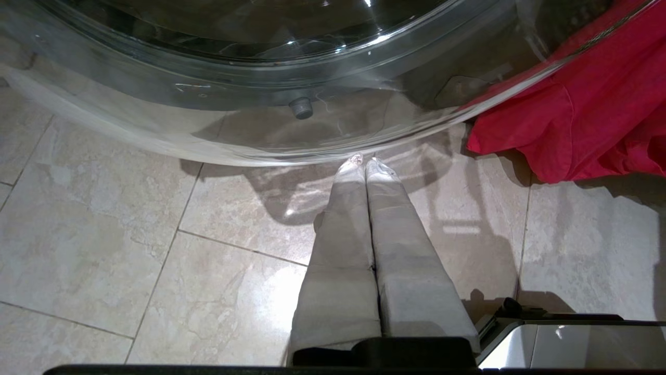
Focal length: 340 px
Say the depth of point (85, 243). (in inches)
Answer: 25.5 inches
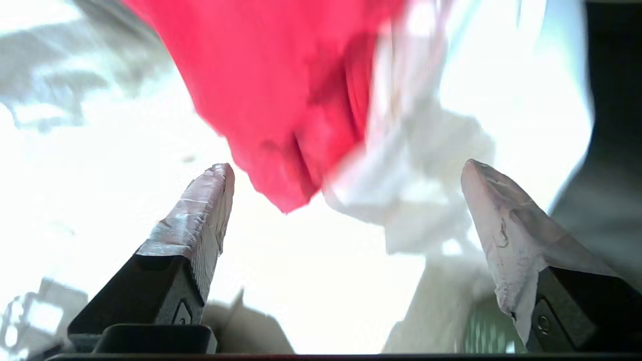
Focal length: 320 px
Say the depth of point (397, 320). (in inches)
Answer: 22.5 inches
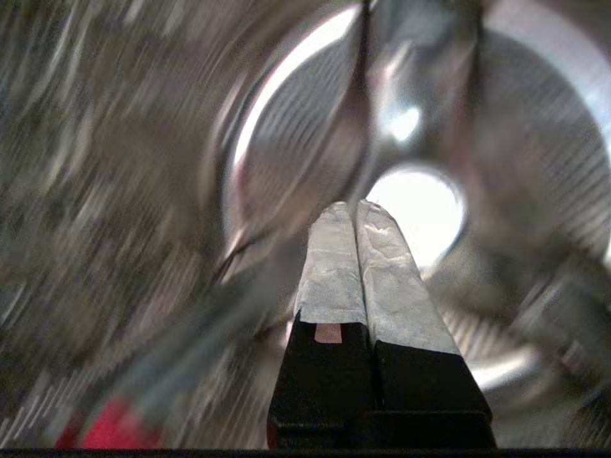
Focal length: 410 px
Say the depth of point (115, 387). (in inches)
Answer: 14.9 inches
